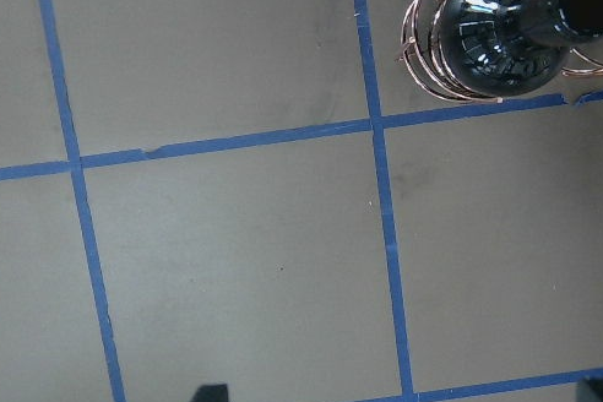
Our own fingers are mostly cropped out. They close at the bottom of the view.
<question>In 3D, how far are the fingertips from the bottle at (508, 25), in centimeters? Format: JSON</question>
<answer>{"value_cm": 18.2}</answer>
